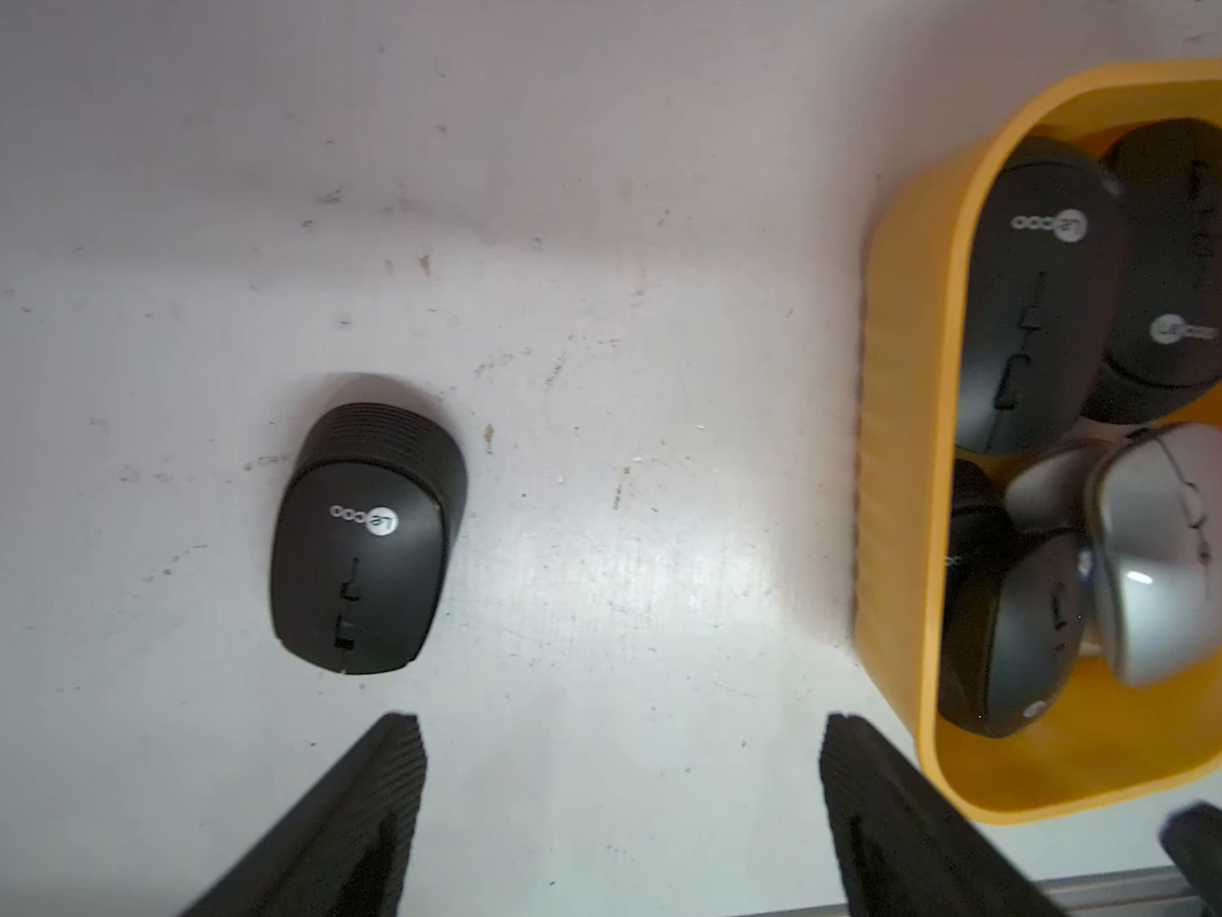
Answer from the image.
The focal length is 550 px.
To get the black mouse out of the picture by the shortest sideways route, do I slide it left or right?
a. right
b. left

b

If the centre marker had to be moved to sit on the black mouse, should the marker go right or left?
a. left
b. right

a

